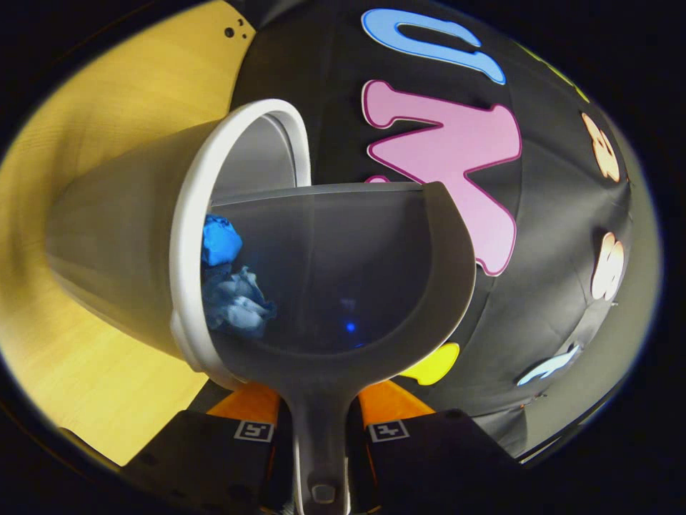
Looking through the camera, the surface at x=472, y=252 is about 131 millimeters away.
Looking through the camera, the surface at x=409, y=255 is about 157 millimeters away.
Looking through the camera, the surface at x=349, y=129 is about 365 millimeters away.
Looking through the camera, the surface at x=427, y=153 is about 345 millimeters away.
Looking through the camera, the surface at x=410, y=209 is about 165 millimeters away.
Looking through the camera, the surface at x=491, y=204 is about 346 millimeters away.
